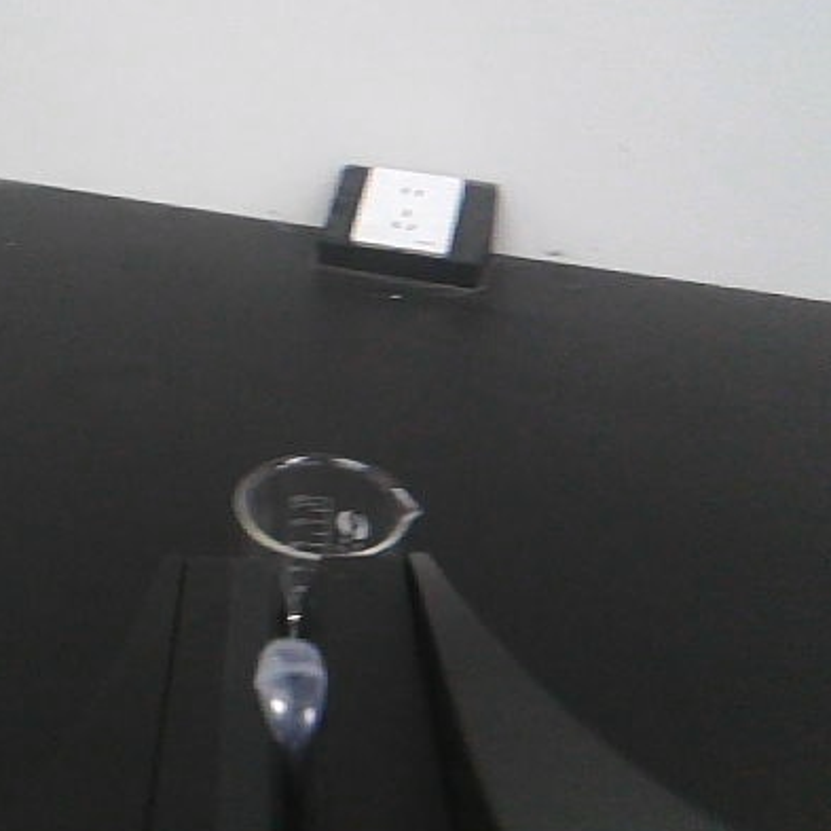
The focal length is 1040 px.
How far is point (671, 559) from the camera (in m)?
0.589
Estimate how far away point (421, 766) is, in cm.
8.8
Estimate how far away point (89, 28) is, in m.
0.975
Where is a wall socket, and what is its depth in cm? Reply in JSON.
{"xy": [409, 210], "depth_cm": 91.7}
